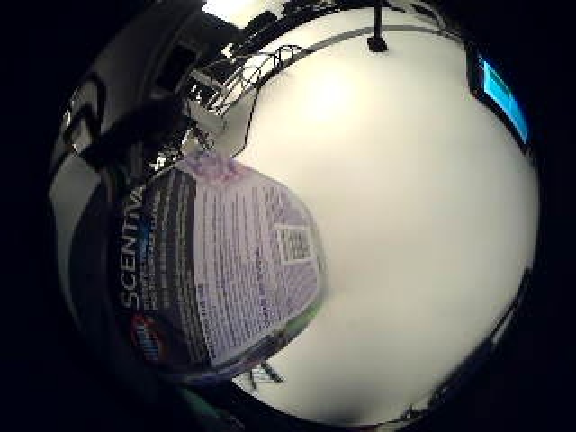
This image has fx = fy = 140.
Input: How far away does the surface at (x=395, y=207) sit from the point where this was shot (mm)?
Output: It's 103 mm away.
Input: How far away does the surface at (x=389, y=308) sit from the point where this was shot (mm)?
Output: It's 81 mm away.
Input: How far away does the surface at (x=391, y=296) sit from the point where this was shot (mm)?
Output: It's 84 mm away.
